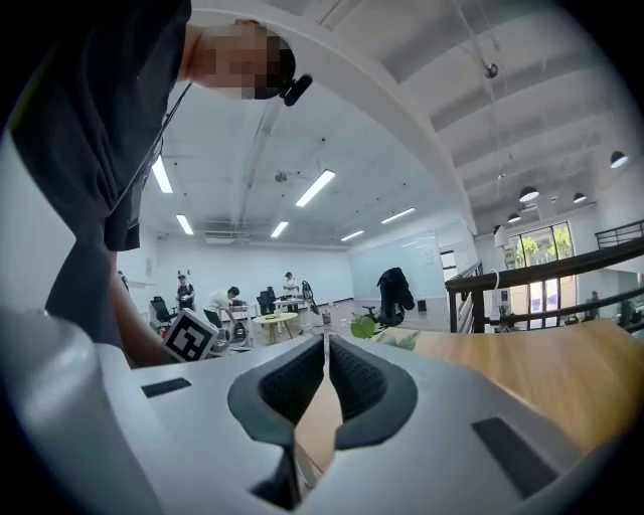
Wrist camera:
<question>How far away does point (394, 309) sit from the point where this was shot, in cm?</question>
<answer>198.5 cm</answer>
